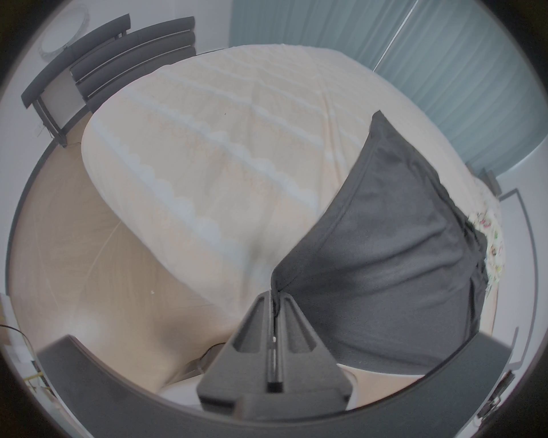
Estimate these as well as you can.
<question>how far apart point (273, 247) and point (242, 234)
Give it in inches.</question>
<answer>Somewhere around 1.0 inches.</answer>
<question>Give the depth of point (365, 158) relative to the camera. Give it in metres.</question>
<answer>The depth is 0.159 metres.</answer>
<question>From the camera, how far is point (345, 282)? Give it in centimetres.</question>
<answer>Its depth is about 11.5 centimetres.</answer>
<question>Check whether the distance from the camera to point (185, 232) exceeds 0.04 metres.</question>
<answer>Yes</answer>
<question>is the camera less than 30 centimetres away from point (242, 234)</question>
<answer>Yes</answer>
